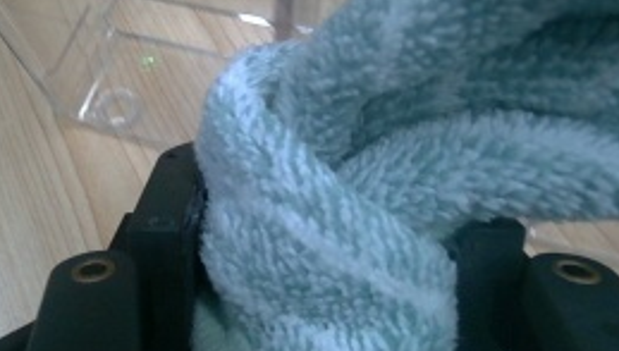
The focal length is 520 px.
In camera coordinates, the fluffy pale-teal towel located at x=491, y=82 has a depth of sixty-six millimetres.
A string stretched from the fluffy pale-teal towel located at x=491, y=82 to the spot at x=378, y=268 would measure twenty-eight millimetres.
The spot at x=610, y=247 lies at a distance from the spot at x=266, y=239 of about one hundred forty-nine millimetres.
